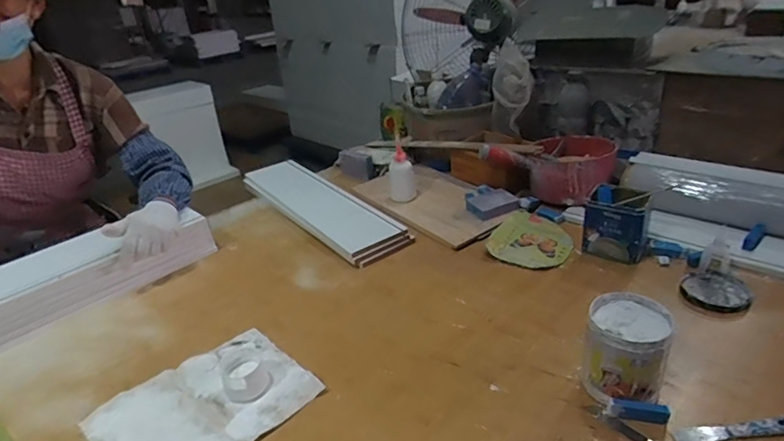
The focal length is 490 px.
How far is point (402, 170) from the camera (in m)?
1.15
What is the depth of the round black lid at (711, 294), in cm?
80.9
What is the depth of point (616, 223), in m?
0.89
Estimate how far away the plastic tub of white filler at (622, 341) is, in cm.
64.4
